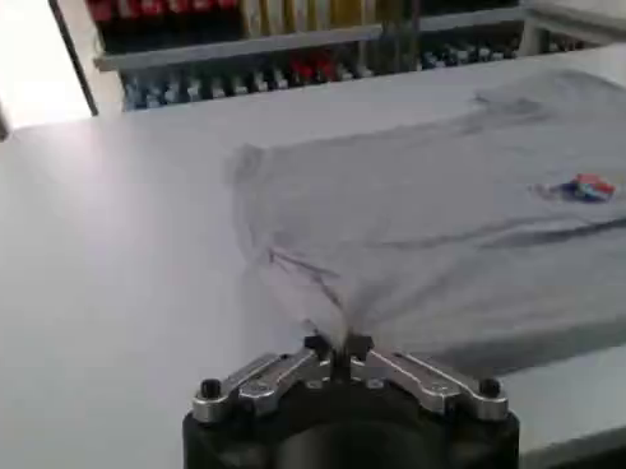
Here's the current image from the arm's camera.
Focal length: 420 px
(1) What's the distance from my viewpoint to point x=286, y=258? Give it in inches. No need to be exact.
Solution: Close to 12 inches.
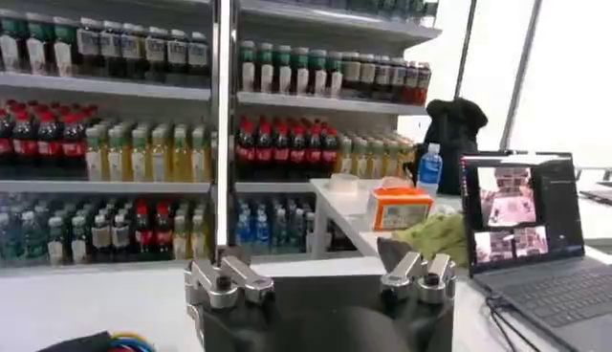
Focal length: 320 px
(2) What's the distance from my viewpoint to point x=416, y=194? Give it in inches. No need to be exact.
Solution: Close to 32 inches.
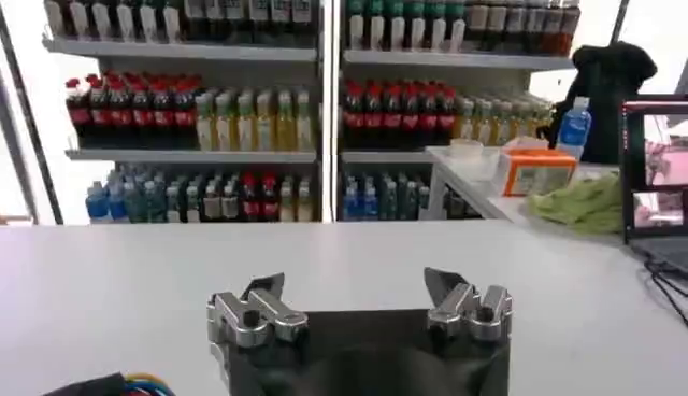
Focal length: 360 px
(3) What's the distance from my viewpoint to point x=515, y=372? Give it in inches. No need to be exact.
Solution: Close to 13 inches.
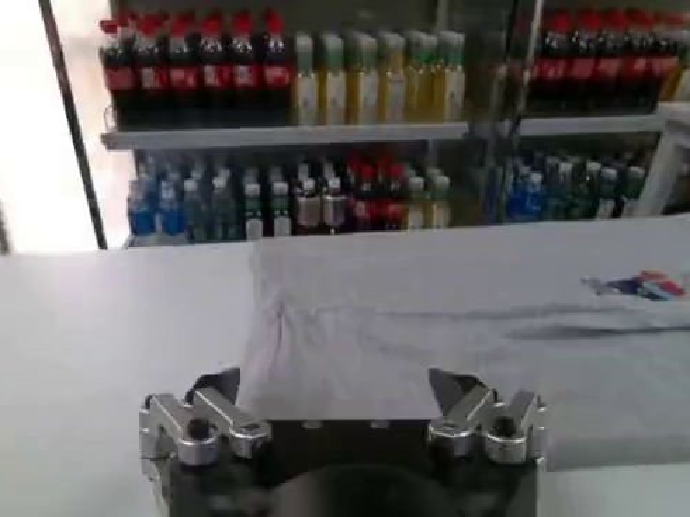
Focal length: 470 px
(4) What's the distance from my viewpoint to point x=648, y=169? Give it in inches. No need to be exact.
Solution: Close to 54 inches.
